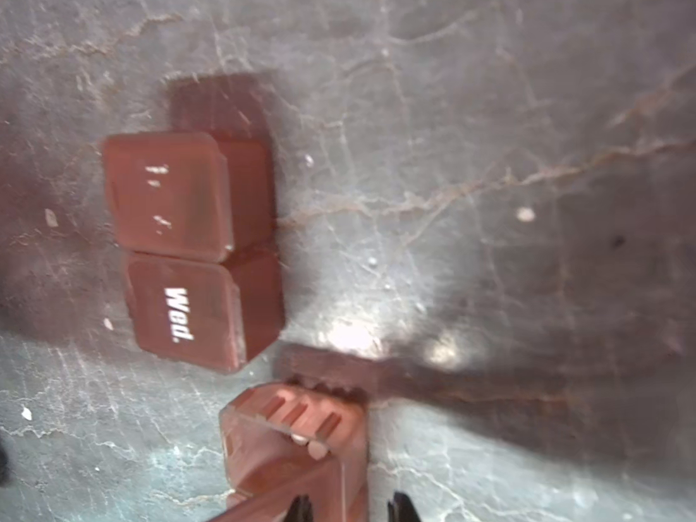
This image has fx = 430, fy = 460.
> What's the distance between the point at (31, 87) and the point at (290, 401)? (Unit: millimetres) Just the number.
136
> The point at (31, 87): less than 210 millimeters from camera?
Yes.
> Judge whether the point at (177, 68) lies more than 66 millimeters away from the camera.
Yes.
> is the point at (205, 494) closer than 90 millimeters to the camera
No.
> Please determine whether the point at (652, 33) is closer to the camera than the point at (290, 401).
Yes.
> How long would a straight line from the point at (177, 68) to the point at (652, 33) be? (Unit: millimetres) Just the number.
111
> Tell me how far into the scene the point at (568, 64) sits, measured from the camera. (Unit: millimetres) Just the number.
83
> Please tell me the depth of the point at (93, 388) as seen from the camera. (Unit: millimetres) Just the number.
184
